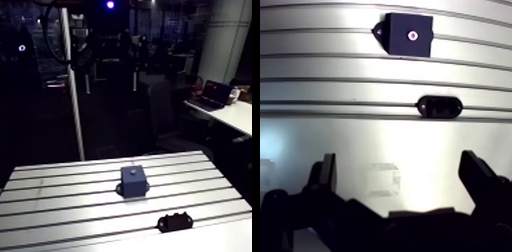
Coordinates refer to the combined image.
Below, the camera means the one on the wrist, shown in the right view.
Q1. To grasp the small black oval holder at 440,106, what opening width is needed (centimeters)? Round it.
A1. 5 cm

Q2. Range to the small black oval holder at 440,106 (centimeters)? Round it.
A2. 52 cm

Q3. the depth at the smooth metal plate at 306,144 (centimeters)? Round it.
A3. 56 cm

